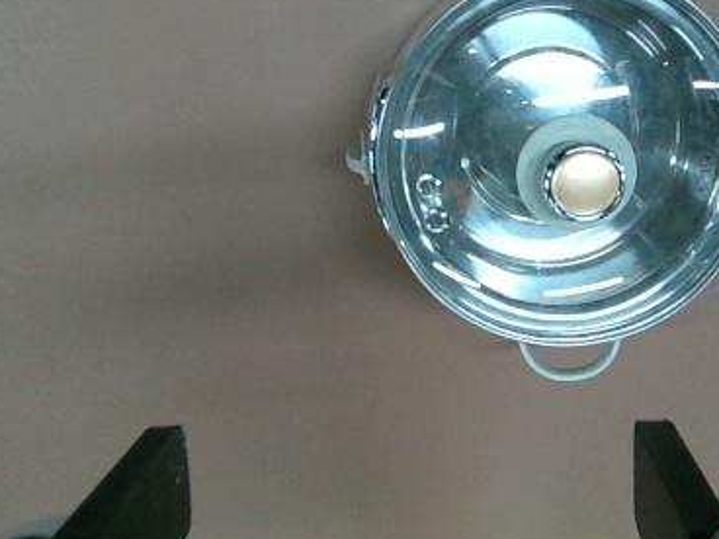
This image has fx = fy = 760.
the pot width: 241 millimetres
